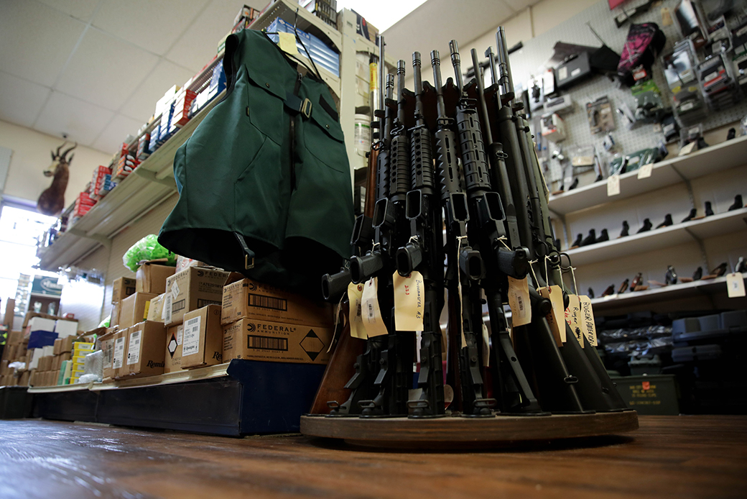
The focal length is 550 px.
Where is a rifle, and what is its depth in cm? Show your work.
Pixel: (424, 258)
Endpoints: (417, 52), (429, 413)
Span in pixels = sqrt((429 - 417)^2 + (413 - 52)^2) = 361 px
Real span: about 91.2 cm
Depth = focal length * real span / span in pixels = 550 * 91.2 / 361 = 138.9 cm
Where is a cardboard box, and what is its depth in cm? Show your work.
Pixel: (276, 342)
Endpoints: (223, 339), (329, 345)
Span in pixels = sqrt((329 - 223)^2 + (345 - 339)^2) = 106 px
Real span: about 30.6 cm
Depth = focal length * real span / span in pixels = 550 * 30.6 / 106 = 158.8 cm
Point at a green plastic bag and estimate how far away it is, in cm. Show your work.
Pixel: (146, 253)
Endpoints: (122, 257), (174, 254)
Span in pixels = sqrt((174 - 122)^2 + (257 - 254)^2) = 52 px
Real span: about 23.6 cm
Depth = focal length * real span / span in pixels = 550 * 23.6 / 52 = 249.6 cm
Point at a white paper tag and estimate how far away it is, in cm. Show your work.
Pixel: (409, 301)
Endpoints: (409, 275), (409, 330)
Span in pixels = 330 - 275 = 55 px
Real span: about 12.7 cm
Depth = focal length * real span / span in pixels = 550 * 12.7 / 55 = 127.0 cm
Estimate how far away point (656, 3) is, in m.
3.413
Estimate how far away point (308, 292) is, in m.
1.743
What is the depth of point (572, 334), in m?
1.364
